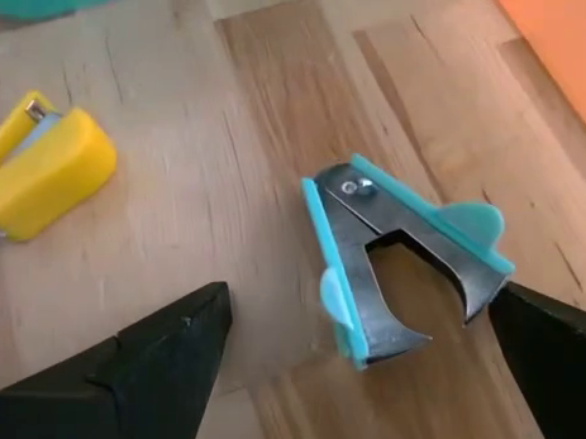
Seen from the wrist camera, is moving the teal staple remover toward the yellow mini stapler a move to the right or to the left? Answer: Left.
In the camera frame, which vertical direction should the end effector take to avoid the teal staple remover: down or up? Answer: Down.
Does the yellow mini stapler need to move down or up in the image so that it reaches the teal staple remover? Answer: Down.
